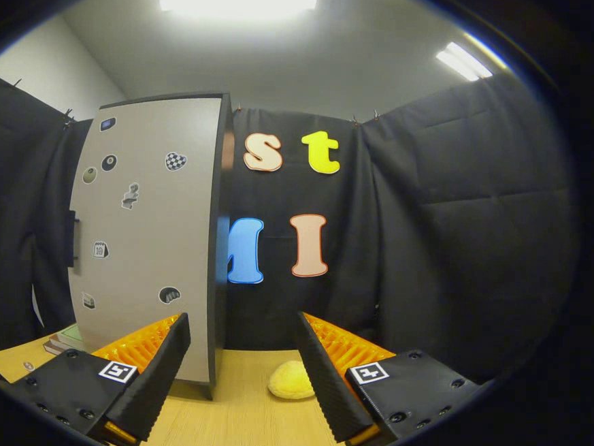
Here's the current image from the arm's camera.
the cabinet @ (147, 235) camera distance (inches)	13.8
the point at (101, 342) camera distance (inches)	11.0
the point at (236, 173) camera distance (inches)	38.8
the point at (183, 214) camera distance (inches)	14.8
the point at (213, 187) camera distance (inches)	15.8
the point at (282, 213) camera distance (inches)	39.8
